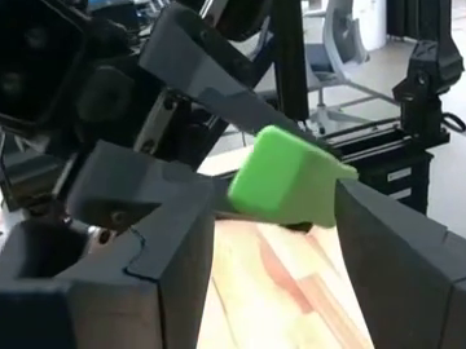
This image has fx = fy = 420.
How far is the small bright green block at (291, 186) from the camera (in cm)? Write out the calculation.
Real span ≈ 2.3 cm
Opposite edges: (274, 222), (312, 144)
Apparent span = sqrt((312 - 274)^2 + (222 - 144)^2) = 87 px
Depth = focal length * real span / apparent span = 420 * 2.3 / 87 = 11.1 cm
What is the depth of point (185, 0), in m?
0.180
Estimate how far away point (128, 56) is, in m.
0.170
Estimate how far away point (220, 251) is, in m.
0.521
